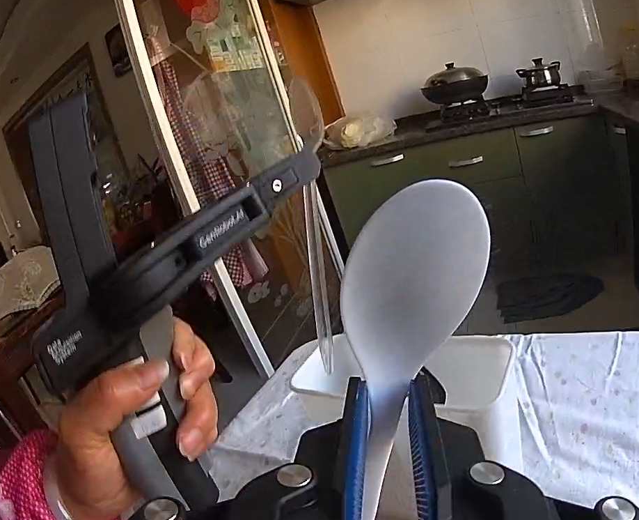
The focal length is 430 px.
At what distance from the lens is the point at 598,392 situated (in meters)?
0.34

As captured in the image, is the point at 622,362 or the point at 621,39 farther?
the point at 621,39

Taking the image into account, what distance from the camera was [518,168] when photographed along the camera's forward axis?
163.7 cm

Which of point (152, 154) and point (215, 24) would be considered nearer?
point (215, 24)

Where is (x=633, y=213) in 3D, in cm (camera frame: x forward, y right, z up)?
(128.1, 115.2, 19.7)

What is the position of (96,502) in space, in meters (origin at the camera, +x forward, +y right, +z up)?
(0.169, -0.117, -0.116)

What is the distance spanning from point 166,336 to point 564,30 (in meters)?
2.37

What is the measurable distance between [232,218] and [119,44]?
3.27m

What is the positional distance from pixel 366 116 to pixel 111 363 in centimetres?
191.6

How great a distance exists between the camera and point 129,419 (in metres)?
0.17

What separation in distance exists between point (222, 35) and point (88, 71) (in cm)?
216.5

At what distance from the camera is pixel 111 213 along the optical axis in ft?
7.71

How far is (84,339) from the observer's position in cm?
14.9

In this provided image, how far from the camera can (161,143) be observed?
1.11m

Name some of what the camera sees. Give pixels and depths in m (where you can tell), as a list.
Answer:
- floral tablecloth (629,423): 0.292 m
- white rice paddle (413,277): 0.127 m
- glass sliding door (191,74)

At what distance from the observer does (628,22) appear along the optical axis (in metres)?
1.56

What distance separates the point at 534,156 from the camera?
5.215 feet

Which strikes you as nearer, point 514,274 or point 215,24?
point 215,24
